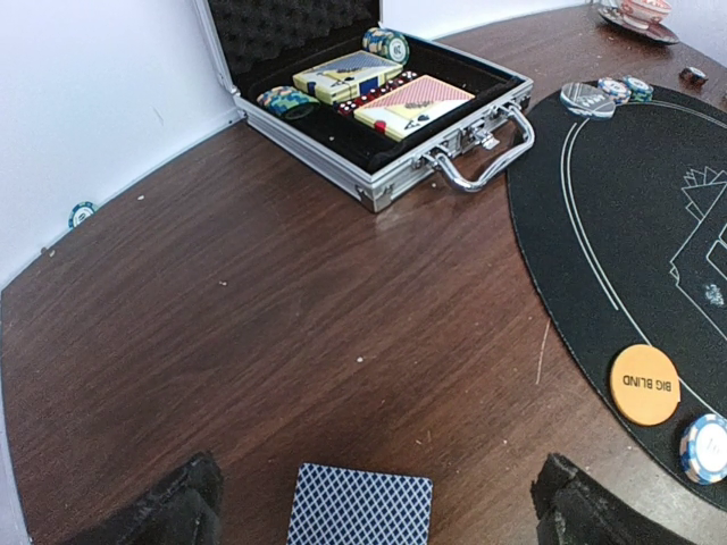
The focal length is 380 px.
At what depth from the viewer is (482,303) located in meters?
0.221

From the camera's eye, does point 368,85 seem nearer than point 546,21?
Yes

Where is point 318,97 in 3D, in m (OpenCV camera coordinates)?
(-0.051, -0.175, 0.327)

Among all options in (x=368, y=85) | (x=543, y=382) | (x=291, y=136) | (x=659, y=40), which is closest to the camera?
(x=543, y=382)

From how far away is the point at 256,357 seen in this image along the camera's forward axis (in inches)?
8.50

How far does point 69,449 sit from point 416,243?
11.03 inches

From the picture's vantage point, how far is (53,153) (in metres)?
0.275

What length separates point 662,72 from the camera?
1.260ft

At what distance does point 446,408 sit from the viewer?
0.624ft

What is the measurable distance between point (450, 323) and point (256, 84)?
29.3 cm

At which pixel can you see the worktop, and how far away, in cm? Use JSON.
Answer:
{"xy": [227, 318], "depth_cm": 23.2}

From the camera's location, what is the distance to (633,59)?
0.401m

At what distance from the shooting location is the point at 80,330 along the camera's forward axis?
23.8 cm

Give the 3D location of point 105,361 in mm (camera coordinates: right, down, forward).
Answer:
(-190, 55, 222)

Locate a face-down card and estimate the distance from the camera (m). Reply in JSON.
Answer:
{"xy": [360, 500], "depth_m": 0.162}

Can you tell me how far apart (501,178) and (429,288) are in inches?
4.55

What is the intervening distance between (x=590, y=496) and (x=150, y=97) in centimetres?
43.5

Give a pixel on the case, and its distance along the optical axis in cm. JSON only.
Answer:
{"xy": [312, 153], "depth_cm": 27.6}

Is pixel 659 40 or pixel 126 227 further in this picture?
pixel 659 40

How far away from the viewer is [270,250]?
0.260 meters
